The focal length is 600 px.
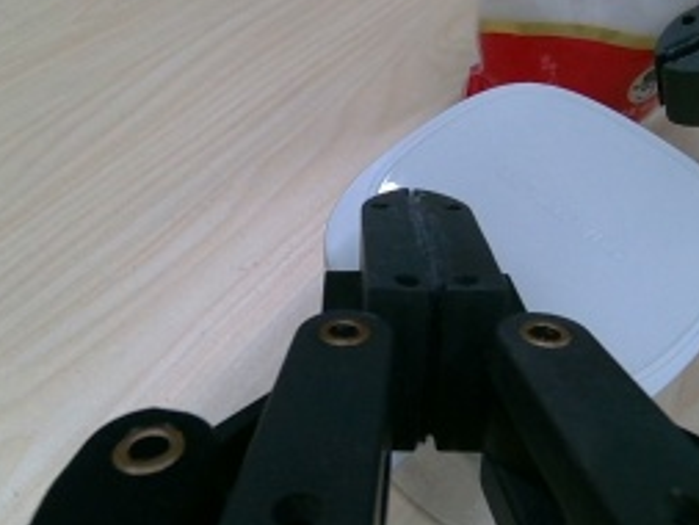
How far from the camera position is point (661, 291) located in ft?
0.338

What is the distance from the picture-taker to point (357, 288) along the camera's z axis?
0.094 meters

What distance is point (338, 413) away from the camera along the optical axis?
2.44 inches

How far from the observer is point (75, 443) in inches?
8.32

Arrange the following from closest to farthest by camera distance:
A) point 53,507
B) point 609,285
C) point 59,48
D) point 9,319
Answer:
point 53,507 → point 609,285 → point 9,319 → point 59,48

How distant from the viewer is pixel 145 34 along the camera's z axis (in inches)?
13.37

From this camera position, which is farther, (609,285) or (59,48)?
(59,48)

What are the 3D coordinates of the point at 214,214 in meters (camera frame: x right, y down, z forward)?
(-0.060, -0.022, 0.268)

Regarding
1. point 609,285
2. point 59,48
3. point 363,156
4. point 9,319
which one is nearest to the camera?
point 609,285

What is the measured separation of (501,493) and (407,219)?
46 millimetres

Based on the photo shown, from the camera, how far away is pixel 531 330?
76 mm

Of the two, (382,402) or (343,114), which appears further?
(343,114)

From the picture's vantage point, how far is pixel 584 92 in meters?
0.260

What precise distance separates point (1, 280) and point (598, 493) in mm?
255

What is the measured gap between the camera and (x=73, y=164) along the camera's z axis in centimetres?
28.3

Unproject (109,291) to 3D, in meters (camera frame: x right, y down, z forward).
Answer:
(-0.097, 0.011, 0.245)

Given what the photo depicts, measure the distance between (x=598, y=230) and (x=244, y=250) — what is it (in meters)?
0.172

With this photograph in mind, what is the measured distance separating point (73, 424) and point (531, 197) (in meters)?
0.178

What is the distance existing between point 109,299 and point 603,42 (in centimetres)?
23.0

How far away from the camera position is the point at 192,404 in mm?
219

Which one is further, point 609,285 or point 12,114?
point 12,114

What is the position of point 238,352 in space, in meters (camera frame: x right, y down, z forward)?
(-0.042, 0.034, 0.231)

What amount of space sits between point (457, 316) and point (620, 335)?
3.6 centimetres
